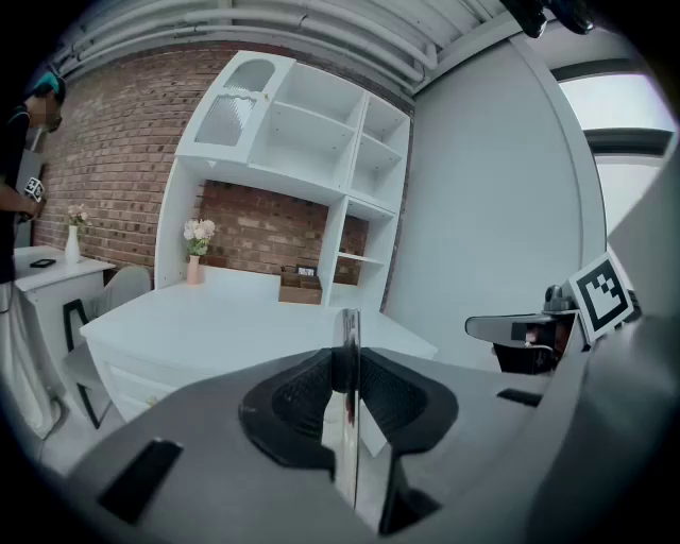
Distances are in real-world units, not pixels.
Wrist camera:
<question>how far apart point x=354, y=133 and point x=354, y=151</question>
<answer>Around 11.0cm, point to point.</answer>
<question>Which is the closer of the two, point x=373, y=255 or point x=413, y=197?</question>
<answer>The closer one is point x=373, y=255.</answer>
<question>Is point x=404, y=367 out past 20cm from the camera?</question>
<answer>No.</answer>
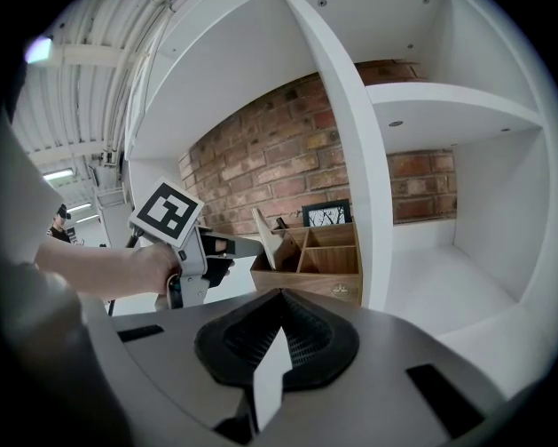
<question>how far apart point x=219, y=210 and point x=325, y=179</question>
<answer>Around 47.9cm, point to point.</answer>
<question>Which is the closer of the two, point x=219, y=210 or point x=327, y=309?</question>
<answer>The closer one is point x=327, y=309.</answer>
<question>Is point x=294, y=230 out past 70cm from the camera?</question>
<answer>No.</answer>
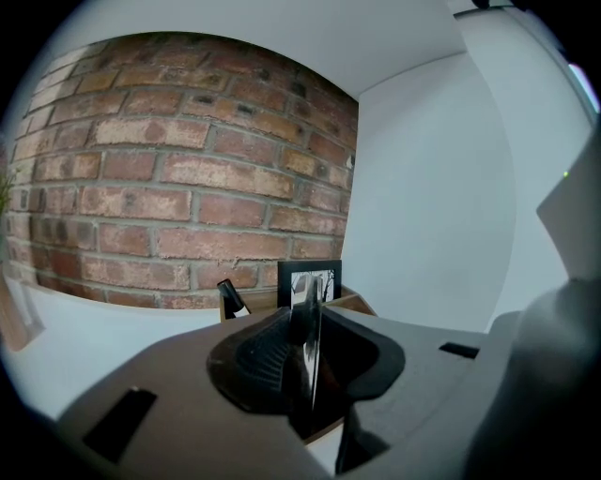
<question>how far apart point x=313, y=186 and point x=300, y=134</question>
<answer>Around 11.3cm, point to point.</answer>
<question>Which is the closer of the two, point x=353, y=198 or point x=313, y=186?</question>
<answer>The closer one is point x=353, y=198.</answer>
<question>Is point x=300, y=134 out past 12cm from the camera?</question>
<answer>Yes.</answer>
